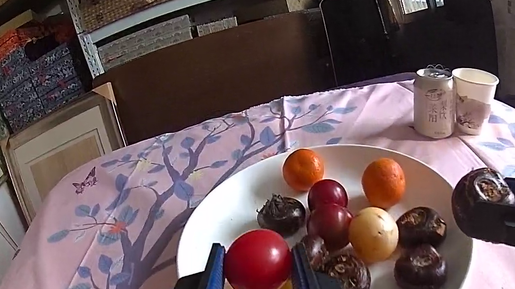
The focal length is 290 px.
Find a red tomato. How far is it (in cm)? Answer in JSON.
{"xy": [259, 259], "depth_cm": 11.2}
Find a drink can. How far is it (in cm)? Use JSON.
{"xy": [432, 93], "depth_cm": 31.9}
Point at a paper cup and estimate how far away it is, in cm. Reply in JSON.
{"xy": [474, 87], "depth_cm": 29.0}
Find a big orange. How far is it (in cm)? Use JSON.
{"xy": [382, 180], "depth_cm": 24.5}
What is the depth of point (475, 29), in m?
0.985
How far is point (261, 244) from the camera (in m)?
0.117
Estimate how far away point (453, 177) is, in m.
0.281
